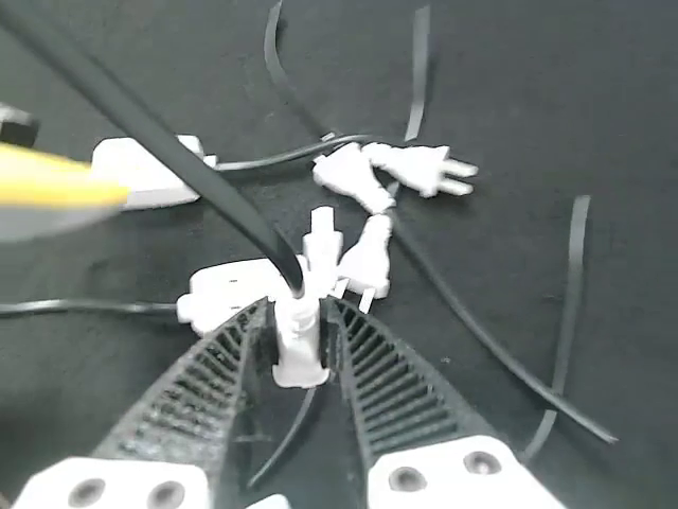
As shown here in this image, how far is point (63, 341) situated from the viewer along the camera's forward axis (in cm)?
21.6

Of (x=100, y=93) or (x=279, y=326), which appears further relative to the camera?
(x=279, y=326)

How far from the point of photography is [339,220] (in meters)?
0.235

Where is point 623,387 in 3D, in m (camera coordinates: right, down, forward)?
(0.118, 0.057, 0.196)

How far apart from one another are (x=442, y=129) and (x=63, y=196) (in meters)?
0.185

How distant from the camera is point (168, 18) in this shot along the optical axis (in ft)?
1.001

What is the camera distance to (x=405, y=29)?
290 mm

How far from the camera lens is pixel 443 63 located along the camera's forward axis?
0.276 m

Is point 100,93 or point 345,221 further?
point 345,221

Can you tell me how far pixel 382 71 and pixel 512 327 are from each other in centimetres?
15.9

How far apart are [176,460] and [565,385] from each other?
170 mm

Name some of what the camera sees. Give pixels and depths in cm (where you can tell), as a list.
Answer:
- flat white socket (228, 287): 20.1 cm
- black cord (160, 139)
- small white plug (298, 355): 12.4 cm

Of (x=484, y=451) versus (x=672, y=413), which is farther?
(x=672, y=413)

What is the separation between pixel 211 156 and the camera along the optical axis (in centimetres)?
25.4

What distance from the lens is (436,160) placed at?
22.5 cm

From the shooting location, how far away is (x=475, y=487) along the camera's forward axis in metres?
0.072

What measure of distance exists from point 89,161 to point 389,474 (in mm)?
245

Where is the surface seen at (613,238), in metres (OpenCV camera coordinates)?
(0.130, -0.004, 0.224)
